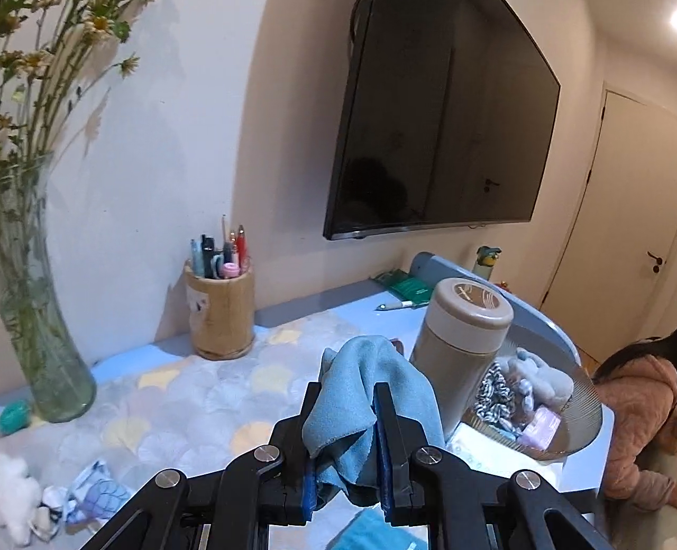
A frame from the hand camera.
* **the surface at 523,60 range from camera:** 56 centimetres.
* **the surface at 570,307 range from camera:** 192 centimetres.
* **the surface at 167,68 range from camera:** 27 centimetres.
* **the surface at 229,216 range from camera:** 41 centimetres.
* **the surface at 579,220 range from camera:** 178 centimetres.
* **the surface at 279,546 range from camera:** 19 centimetres.
